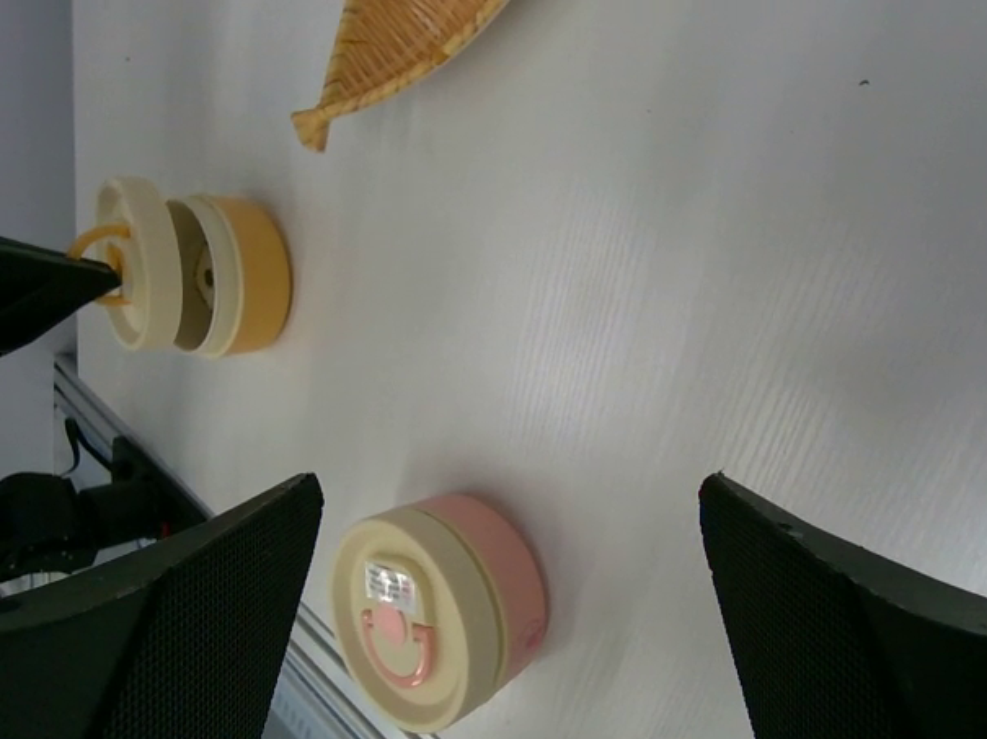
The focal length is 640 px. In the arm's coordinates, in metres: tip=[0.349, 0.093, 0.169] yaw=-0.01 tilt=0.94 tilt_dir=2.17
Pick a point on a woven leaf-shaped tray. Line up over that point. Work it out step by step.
Woven leaf-shaped tray: at (393, 41)
Spot straight below the gripper: (734, 403)
Gap right in the picture ≈ -0.185 m
Gap up in the picture ≈ 0.179 m
Picture right, in the arm's axes = (cos(yaw), sin(yaw)) = (cos(-0.01), sin(-0.01)) = (1.000, -0.010)
Picture up, in the arm's axes = (-sin(yaw), cos(yaw)) = (0.010, 1.000)
Move = gap right × picture right + gap up × picture up = -0.185 × (1.000, -0.010) + 0.179 × (0.010, 1.000) = (-0.183, 0.181) m
Target = tip + move = (0.349, 0.093) + (-0.183, 0.181) = (0.166, 0.274) m
Distance to move = √((-0.183)² + 0.181²) = 0.257 m
Lined up to begin with (within 0.02 m)? 0.257 ≥ 0.02, so no
